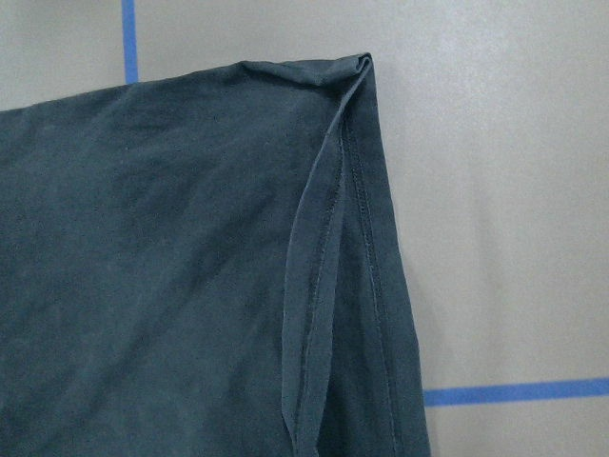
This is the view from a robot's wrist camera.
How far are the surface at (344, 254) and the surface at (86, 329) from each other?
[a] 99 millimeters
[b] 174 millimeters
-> b
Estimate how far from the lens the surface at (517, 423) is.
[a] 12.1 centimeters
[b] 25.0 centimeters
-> b
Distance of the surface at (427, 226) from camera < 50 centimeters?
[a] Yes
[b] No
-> a
